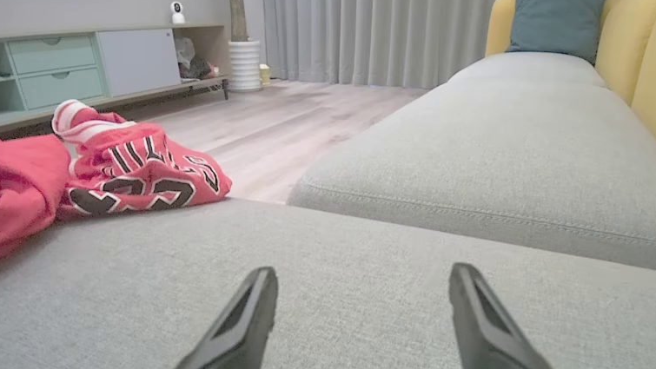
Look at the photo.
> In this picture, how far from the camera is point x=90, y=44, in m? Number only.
2.3
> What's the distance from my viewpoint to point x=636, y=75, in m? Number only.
1.3
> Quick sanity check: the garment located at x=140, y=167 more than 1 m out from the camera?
no
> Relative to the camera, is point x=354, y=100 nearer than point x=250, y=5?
yes
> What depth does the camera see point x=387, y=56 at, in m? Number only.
3.8
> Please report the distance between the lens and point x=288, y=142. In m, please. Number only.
2.1
